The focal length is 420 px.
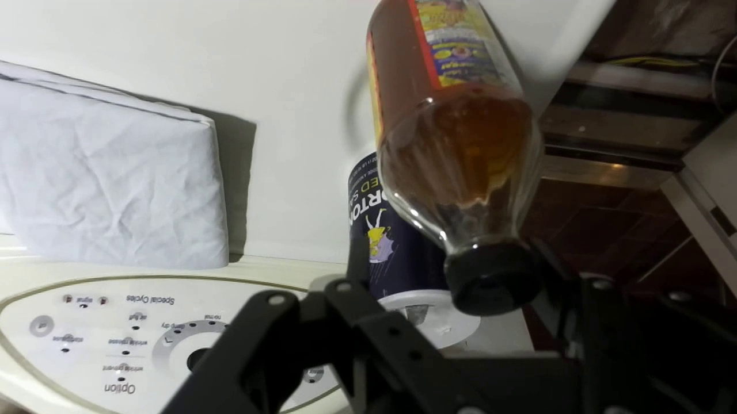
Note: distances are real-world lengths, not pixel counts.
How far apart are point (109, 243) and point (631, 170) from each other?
1615 mm

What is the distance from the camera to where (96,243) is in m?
0.36

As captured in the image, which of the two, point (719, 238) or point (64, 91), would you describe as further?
point (719, 238)

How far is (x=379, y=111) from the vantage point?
7.63 inches

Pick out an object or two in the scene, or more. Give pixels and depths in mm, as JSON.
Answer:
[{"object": "folded cloth", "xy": [126, 172], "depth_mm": 302}]

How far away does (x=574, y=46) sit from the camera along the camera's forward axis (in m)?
0.28

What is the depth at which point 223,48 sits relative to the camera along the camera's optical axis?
265mm

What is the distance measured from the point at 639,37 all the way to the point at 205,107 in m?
1.33

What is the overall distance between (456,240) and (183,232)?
28.6 cm

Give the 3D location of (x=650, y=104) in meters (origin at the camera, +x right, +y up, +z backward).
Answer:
(0.882, 0.333, -1.338)

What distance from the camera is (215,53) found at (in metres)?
0.27

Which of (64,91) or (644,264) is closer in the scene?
(64,91)

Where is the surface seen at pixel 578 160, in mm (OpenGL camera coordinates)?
(709, 169, -1445)

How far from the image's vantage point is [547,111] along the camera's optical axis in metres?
1.32

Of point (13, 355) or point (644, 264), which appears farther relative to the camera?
point (644, 264)

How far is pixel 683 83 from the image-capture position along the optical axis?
1.31 meters

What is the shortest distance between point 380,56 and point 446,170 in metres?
0.09

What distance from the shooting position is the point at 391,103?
0.18 m
